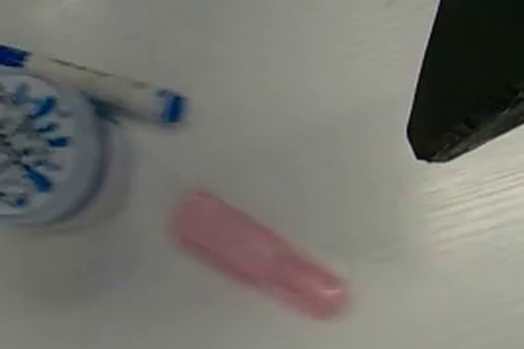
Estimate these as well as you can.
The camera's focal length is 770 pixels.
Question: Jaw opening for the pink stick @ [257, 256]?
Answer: 2.8 cm

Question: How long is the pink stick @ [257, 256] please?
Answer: 9.0 cm

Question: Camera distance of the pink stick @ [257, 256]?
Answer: 34.6 cm

